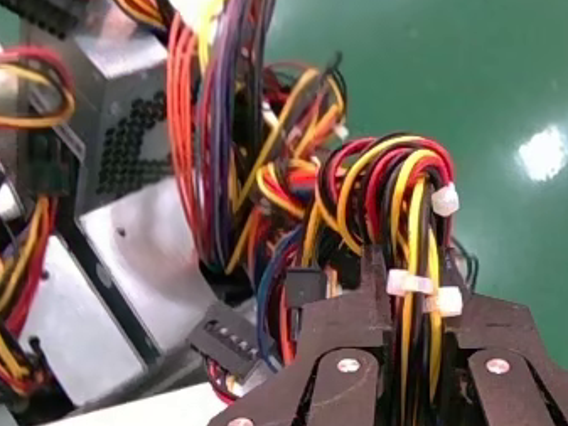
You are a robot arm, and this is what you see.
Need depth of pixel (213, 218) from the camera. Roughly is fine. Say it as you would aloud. Thirty centimetres.
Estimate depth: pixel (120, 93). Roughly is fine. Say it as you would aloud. Thirty-four centimetres.
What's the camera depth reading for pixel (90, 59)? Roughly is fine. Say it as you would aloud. Thirty-three centimetres.
